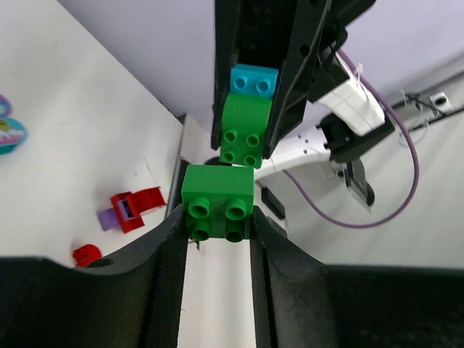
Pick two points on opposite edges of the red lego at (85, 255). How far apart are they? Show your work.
Physical size ≈ 3.7 cm
Edge pixels: (74, 261), (98, 248)
Apparent size = √((98 - 74)² + (261 - 248)²) = 27 px
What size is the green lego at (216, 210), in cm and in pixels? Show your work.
Physical size ≈ 3.3 cm
Edge pixels: (215, 237), (218, 166)
Apparent size = √((218 - 215)² + (237 - 166)²) = 71 px
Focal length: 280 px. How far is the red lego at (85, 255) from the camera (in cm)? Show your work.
Depth = focal length · physical size / apparent size = 280 · 3.7 / 27 = 38.4 cm
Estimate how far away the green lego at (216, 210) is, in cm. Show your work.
Depth = focal length · physical size / apparent size = 280 · 3.3 / 71 = 13.0 cm
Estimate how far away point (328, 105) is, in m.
0.422
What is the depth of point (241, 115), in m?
0.191
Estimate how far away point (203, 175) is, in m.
0.129
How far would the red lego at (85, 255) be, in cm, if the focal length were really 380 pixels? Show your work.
Depth = focal length · physical size / apparent size = 380 · 3.7 / 27 = 52.1 cm
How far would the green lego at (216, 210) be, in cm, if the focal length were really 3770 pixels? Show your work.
Depth = focal length · physical size / apparent size = 3770 · 3.3 / 71 = 175.2 cm
